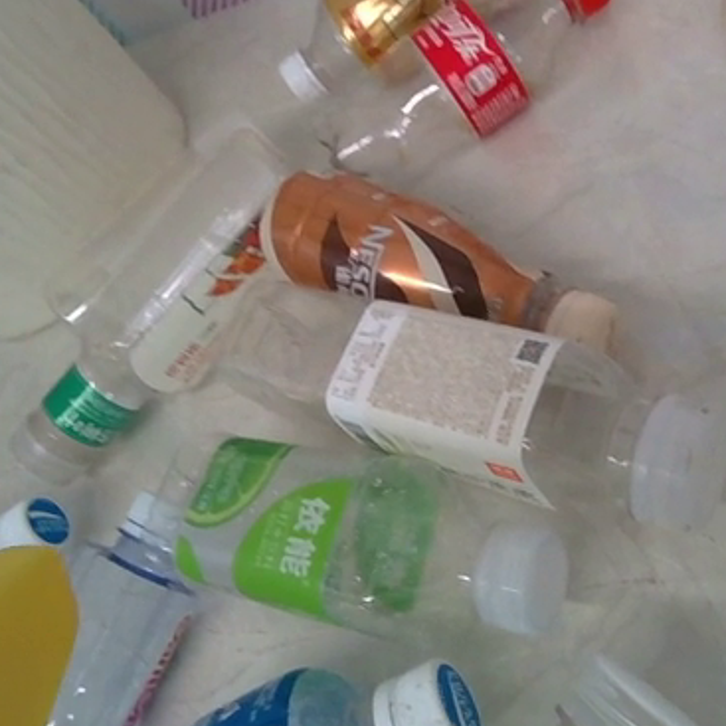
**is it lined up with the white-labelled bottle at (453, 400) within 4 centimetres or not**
no

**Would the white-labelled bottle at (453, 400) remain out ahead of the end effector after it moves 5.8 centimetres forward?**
yes

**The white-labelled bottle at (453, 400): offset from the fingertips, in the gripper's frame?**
0.1 centimetres to the right, then 6.6 centimetres down, then 13.4 centimetres forward

